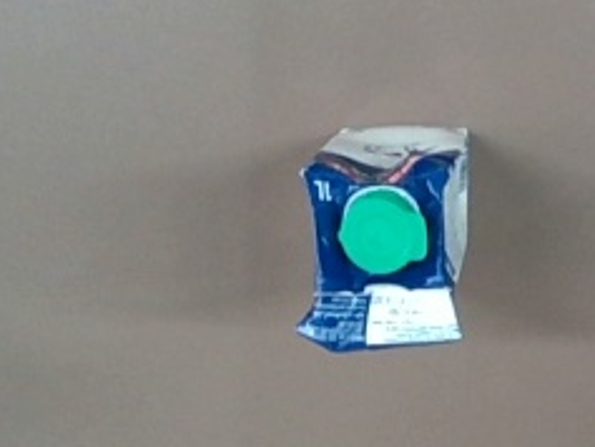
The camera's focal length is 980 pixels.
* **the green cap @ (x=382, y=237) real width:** 0.033 meters
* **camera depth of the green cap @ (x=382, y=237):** 0.384 meters
